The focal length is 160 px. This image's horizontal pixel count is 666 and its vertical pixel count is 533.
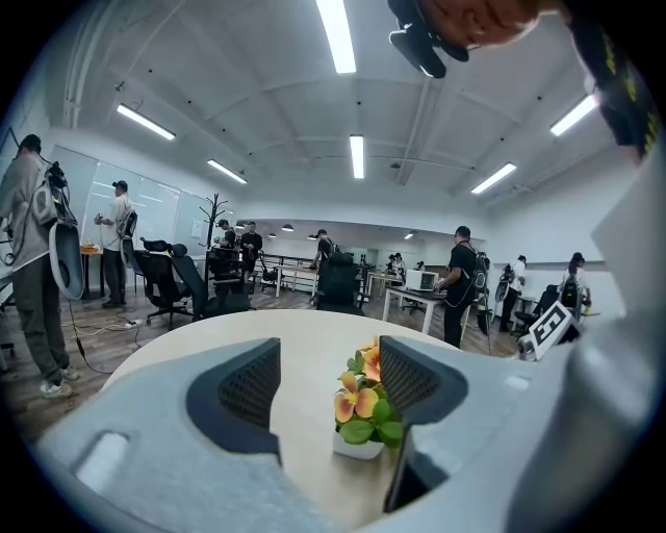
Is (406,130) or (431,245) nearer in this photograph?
(406,130)

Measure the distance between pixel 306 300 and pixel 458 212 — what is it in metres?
4.833

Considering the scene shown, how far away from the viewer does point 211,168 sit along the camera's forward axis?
3389 mm

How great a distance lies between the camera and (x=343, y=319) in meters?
0.757

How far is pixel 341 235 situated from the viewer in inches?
203.42

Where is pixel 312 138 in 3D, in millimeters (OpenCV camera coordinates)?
(-456, -2814, 2965)

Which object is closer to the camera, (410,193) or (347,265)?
(347,265)

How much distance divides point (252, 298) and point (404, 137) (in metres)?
4.600

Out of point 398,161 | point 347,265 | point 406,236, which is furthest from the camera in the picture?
point 406,236

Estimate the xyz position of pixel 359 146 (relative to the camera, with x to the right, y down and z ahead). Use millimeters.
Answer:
(405, -1808, 2059)

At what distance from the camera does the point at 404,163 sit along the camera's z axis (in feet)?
10.233

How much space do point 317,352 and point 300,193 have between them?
4.821 metres

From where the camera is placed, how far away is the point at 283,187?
458.3cm

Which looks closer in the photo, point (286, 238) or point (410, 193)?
point (410, 193)

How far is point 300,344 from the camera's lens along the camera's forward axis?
0.485 meters

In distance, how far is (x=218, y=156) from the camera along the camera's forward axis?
3206mm

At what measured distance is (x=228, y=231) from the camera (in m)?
3.013

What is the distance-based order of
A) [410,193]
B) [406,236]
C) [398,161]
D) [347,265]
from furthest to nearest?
[406,236]
[410,193]
[398,161]
[347,265]

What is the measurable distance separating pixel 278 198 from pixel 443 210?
195.46 inches

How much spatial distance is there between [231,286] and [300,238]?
3.697 meters

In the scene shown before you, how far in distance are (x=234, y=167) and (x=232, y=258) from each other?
12.452 ft

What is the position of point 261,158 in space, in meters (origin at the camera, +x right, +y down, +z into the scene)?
(-2.028, -3.004, 3.755)

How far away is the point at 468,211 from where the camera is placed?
363.0 cm
